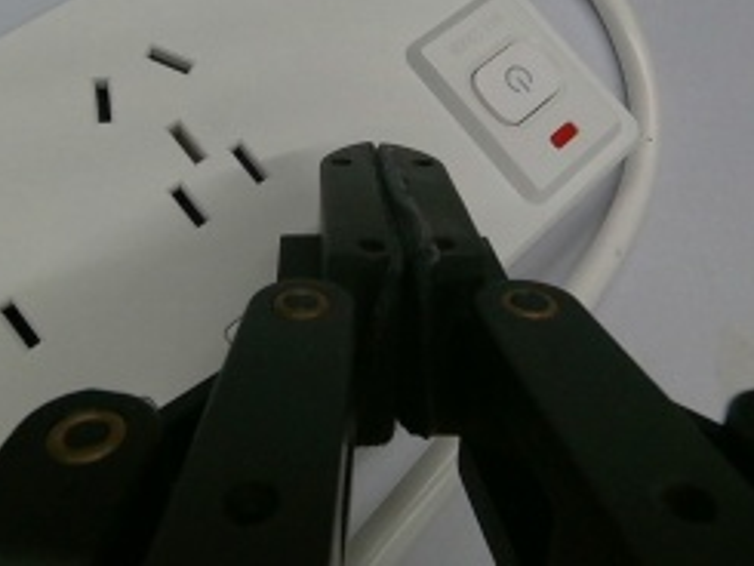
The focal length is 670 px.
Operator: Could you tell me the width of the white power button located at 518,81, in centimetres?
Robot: 1.2 cm
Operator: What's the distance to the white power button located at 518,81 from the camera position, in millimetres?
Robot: 126 mm
